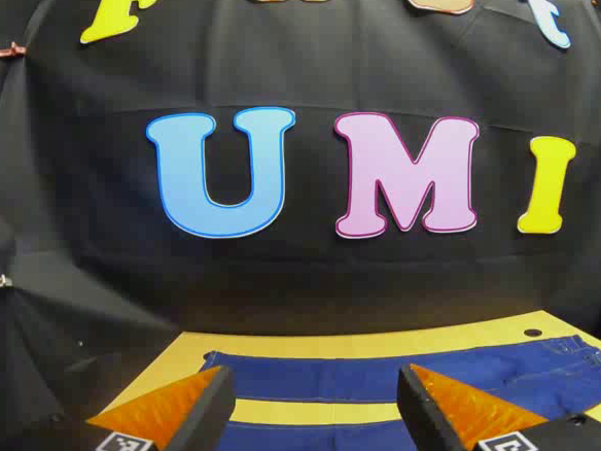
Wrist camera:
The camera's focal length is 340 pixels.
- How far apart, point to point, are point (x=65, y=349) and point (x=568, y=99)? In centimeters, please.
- 169.3 cm
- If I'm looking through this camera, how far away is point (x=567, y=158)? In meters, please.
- 0.698 m
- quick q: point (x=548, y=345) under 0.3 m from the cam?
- no
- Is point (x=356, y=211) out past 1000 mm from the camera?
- no
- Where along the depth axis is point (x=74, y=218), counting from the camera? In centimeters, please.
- 73.9 cm
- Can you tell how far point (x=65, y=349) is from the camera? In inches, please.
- 27.6 in
